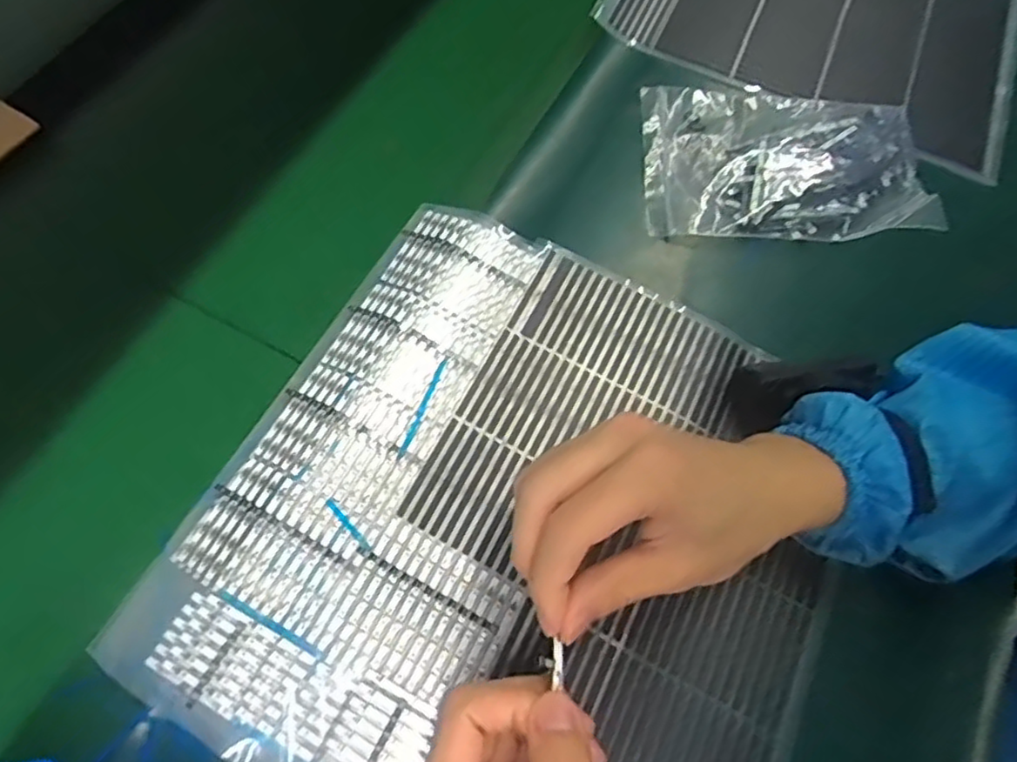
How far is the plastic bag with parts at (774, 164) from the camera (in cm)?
45.6
